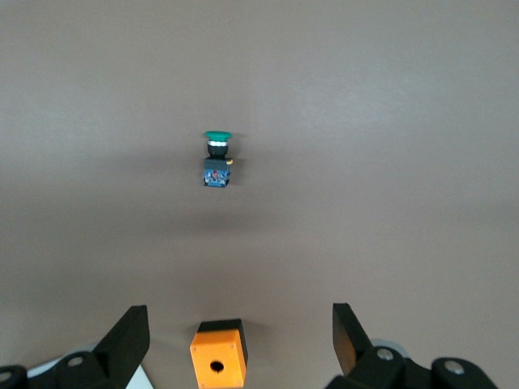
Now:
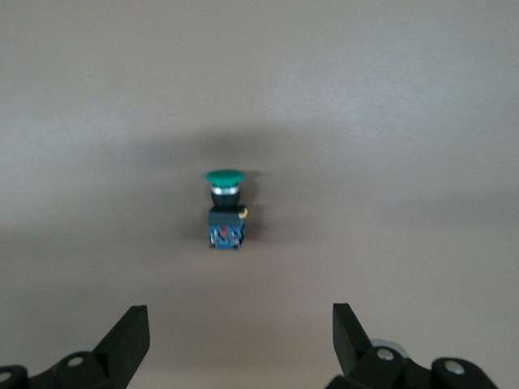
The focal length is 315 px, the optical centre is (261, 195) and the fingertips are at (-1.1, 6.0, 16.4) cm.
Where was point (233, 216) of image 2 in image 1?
[222, 162]
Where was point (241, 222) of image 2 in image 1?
[227, 168]
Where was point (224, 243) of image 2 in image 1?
[214, 182]
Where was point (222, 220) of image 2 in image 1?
[214, 164]
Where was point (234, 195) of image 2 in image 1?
[224, 147]
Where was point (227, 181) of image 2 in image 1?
[220, 136]
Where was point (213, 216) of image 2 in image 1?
[208, 162]
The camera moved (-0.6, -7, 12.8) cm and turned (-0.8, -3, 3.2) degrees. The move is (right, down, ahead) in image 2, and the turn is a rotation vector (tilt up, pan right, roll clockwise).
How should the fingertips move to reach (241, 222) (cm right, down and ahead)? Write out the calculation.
Match in image 1: (227, 168)
Lens distortion: small
Corrected for the turn = (227, 168) rotated by (0.8, 3, -3.2) degrees = (242, 165)
Parallax in y = 165 - 222 = -57 px
Pixels from centre = 165 - 195 = -30 px
Depth = (focal length × move down - pixels from centre × move ahead) / parallax = (315 × (-7) - (-30) × 12.8) / (-57) = (-2205 - (-384)) / (-57) = -1821 / (-57) = 31.9 cm
Right of the camera = (x - centre x) × depth / focal length = (241 - 261) × 31.9 / 315 = -2.0 cm
Down from the camera = (y - centre y) × depth / focal length = (222 - 195) × 31.9 / 315 = 2.7 cm
Offset = (right, down, depth) - fingertips = (-2.0, 2.7, 31.9) - (-1.1, 6.0, 16.4) = (-0.9, -3.3, 15.5) cm
Would closing now pinch that exact spot? no
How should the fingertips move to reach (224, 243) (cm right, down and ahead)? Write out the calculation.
Match in image 1: (214, 182)
Lens distortion: small
Corrected for the turn = (214, 182) rotated by (0.8, 3, -3.2) degrees = (230, 180)
Parallax in y = 180 - 243 = -63 px
Pixels from centre = 180 - 195 = -15 px
Depth = (focal length × move down - pixels from centre × move ahead) / parallax = (315 × (-7) - (-15) × 12.8) / (-63) = (-2205 - (-192)) / (-63) = -2013 / (-63) = 32.0 cm
Right of the camera = (x - centre x) × depth / focal length = (224 - 261) × 32.0 / 315 = -3.8 cm
Down from the camera = (y - centre y) × depth / focal length = (243 - 195) × 32.0 / 315 = 4.9 cm
Offset = (right, down, depth) - fingertips = (-3.8, 4.9, 32.0) - (-1.1, 6.0, 16.4) = (-2.7, -1.1, 15.6) cm
Would closing now pinch that exact spot? no
